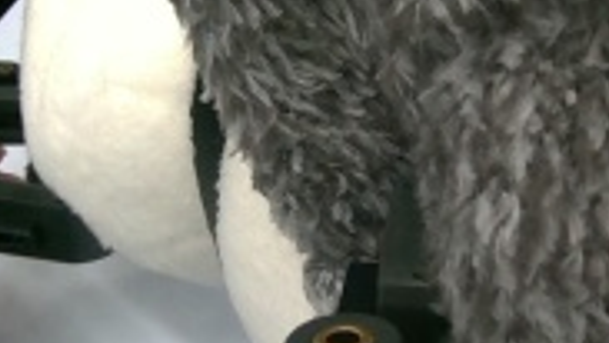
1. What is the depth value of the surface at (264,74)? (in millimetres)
Roughly 93 mm from the viewpoint.
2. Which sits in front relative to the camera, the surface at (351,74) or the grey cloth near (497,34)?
That's the grey cloth near (497,34).
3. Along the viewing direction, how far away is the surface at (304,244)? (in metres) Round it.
That's 0.10 m.
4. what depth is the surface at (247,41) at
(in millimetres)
It's 93 mm away.
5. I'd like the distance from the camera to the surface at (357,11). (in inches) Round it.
4 in.
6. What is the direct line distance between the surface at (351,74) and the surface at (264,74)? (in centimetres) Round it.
1 cm
